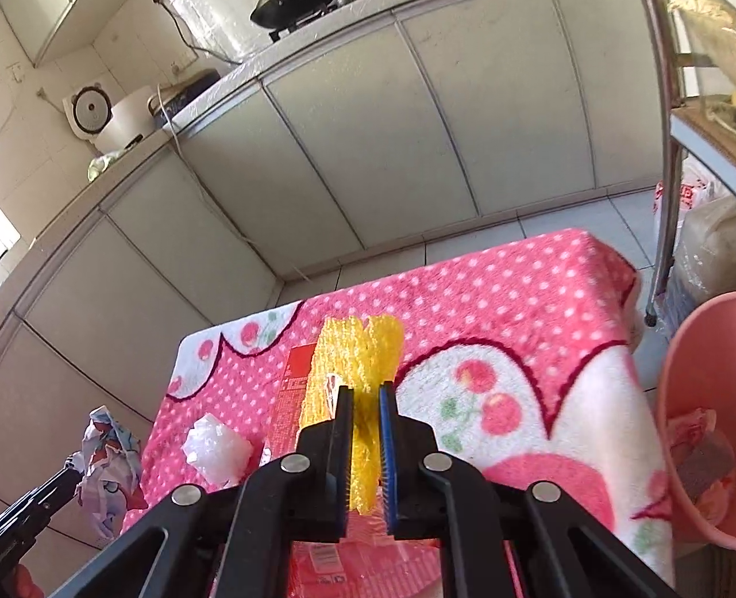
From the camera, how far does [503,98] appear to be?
2.482 ft

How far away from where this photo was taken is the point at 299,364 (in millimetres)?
309

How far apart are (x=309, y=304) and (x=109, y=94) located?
1.800 metres

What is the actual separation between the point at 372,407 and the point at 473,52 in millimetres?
887

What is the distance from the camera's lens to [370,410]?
0.394ft

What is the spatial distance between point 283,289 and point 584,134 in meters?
1.187

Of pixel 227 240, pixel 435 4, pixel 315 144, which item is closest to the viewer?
pixel 435 4

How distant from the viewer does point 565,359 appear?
8.75 inches

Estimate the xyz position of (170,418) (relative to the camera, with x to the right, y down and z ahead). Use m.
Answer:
(-0.248, 0.149, 0.378)

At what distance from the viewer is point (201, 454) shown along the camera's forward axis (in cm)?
25.5

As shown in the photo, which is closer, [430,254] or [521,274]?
[521,274]

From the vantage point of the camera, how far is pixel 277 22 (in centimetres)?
83.1

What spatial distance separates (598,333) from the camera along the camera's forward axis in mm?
210

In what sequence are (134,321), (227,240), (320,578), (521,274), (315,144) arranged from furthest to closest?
(227,240) → (315,144) → (134,321) → (521,274) → (320,578)

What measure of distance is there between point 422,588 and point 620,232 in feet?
3.354

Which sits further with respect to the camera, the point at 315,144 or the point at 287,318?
the point at 315,144

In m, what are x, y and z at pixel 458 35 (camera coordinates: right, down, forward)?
(0.218, -0.631, 0.657)

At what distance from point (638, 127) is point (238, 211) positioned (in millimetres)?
1309

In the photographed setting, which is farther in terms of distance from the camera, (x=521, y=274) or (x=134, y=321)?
(x=134, y=321)

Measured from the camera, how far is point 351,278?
1.242 metres

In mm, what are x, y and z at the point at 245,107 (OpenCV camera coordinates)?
(-344, -541, 854)

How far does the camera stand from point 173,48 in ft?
3.714

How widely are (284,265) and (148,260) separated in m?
0.559
